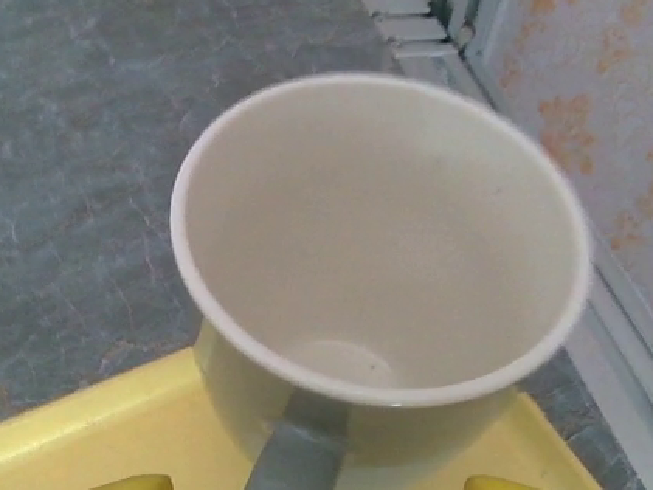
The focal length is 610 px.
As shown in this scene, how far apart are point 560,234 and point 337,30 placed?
10.35 inches

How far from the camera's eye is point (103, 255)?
0.23m

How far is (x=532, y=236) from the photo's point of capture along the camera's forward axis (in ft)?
0.42

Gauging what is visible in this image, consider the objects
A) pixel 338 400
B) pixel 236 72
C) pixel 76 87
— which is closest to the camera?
pixel 338 400

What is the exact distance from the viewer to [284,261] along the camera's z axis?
0.16 m

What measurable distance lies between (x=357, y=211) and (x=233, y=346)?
2.80 inches

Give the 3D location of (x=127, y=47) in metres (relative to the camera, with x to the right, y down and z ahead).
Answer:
(-0.104, -0.103, 0.321)

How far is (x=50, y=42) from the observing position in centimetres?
31.7

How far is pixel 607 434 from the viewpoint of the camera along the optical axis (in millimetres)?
207

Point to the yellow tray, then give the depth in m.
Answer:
(50, 452), 0.179 m

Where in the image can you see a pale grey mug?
(385, 265)

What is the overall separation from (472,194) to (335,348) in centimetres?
7.4

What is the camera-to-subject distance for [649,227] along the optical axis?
0.986 ft

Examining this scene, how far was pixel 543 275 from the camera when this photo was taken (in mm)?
124

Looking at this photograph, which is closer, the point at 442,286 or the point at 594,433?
the point at 442,286

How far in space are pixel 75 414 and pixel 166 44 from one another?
214 millimetres

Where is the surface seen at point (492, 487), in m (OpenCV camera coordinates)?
(0.023, 0.034, 0.083)

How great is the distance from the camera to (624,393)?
23.8 cm

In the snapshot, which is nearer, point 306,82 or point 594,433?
point 306,82
